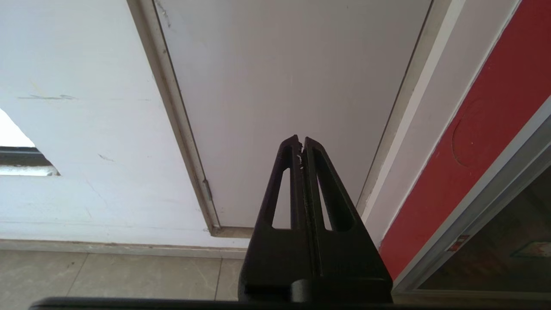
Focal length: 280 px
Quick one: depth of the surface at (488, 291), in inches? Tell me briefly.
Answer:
Measured from the camera, the surface at (488, 291) is 34.6 inches away.
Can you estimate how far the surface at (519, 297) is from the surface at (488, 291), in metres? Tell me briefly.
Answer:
Measured in 3D, the distance from the surface at (488, 291) to the surface at (519, 297) is 0.114 metres.
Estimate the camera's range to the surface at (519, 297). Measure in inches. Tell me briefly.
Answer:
Measured from the camera, the surface at (519, 297) is 35.3 inches away.
